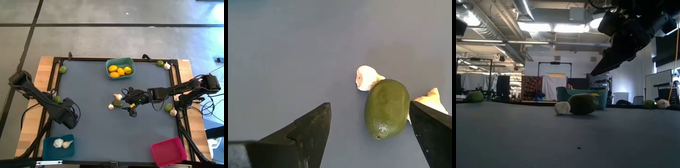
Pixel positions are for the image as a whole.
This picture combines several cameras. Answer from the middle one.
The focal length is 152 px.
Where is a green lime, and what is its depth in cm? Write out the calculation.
Position in the image: (387, 108)
Edge pixels: (380, 139), (392, 80)
Size in the image = √((392 − 380)² + (139 − 80)²) = 60 px
Actual size ≈ 6.7 cm
Distance = focal length × actual size / size in the image = 152 × 6.7 / 60 = 17.0 cm
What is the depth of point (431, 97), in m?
0.18
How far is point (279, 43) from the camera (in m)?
0.26
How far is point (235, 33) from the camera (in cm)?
27.1
